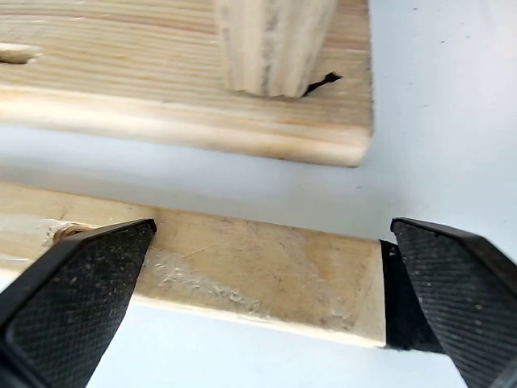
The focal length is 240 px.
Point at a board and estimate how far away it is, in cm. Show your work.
Position in the image: (305, 282)
Opposite edges: (185, 310), (200, 214)
Size in pixels = sqrt((200 - 185)^2 + (310 - 214)^2) = 97 px
Real size: about 3.5 cm
Distance from the camera = focal length * real size / size in pixels = 240 * 3.5 / 97 = 8.7 cm
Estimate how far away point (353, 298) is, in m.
0.084
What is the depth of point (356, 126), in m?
0.102
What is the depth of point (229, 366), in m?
0.097
